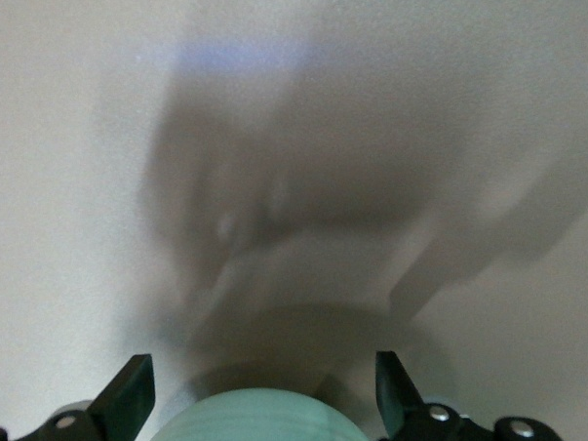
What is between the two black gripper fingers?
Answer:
A rounded pale green object
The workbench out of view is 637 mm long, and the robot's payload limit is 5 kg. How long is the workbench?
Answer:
The workbench is 637 mm long.
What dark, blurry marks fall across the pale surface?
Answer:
Soft, overlapping shadows
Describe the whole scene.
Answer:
A plain, pale grey surface fills most of the view, with blurry shadows across it and a faint bluish patch of light near the top. At the bottom, a rounded pale green object sits between two black gripper fingers.
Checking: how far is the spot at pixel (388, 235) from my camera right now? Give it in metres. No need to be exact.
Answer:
0.15
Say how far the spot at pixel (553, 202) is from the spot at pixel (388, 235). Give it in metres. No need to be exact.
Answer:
0.06
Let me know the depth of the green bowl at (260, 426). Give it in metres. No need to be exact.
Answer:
0.15
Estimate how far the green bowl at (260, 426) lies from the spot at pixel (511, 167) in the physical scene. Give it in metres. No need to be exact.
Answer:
0.14
